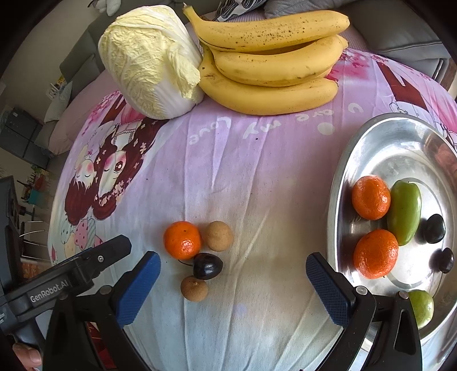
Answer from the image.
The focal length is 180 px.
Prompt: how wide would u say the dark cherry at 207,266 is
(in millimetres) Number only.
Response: 28

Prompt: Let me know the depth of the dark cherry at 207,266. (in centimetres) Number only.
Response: 14.3

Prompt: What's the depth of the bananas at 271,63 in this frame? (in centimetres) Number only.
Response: 13.2

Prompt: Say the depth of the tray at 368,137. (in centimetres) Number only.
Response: 11.4

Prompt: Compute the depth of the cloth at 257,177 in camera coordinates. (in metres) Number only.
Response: 0.167

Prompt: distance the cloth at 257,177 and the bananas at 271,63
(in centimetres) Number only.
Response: 12.1

